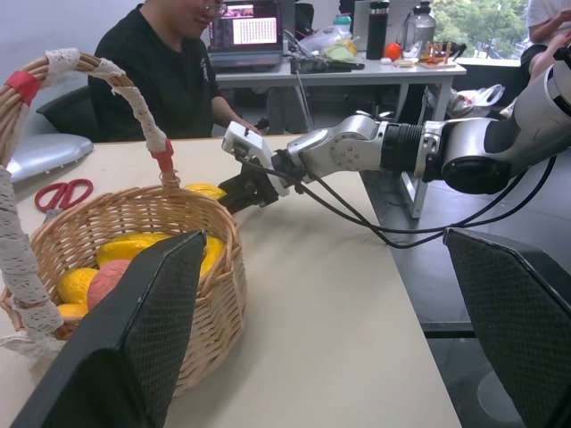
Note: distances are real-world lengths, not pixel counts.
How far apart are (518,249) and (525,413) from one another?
0.03m

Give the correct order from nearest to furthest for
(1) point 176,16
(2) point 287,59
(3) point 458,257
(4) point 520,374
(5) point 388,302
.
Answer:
(4) point 520,374 < (3) point 458,257 < (5) point 388,302 < (1) point 176,16 < (2) point 287,59

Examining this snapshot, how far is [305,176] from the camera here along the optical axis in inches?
18.44

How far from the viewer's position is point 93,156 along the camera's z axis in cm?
70.5

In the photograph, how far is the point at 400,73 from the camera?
3.708 ft

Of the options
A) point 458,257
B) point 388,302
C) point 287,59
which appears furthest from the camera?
point 287,59

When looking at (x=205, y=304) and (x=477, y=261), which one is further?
(x=205, y=304)

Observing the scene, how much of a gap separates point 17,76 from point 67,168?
1.822 feet

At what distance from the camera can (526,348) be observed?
6.9cm

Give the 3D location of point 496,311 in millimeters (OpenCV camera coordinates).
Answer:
(48, 22, 78)

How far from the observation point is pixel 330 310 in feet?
1.21

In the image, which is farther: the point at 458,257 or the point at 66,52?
the point at 66,52

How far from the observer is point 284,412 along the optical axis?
278mm

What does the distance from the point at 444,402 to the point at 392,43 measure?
4.227 feet

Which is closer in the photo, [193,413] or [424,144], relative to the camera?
[193,413]

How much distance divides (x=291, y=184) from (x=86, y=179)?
0.39 m

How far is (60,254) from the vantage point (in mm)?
325

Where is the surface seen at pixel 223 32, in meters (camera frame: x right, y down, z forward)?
(-0.233, -0.698, 1.331)

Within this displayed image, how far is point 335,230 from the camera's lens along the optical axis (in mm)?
475

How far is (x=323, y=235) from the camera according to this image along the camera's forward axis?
46.7 centimetres

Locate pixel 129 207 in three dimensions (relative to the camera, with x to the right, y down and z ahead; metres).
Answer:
(-0.173, -0.009, 0.391)

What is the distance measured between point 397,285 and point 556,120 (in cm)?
21.8

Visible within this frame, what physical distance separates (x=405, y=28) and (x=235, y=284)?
125.7cm
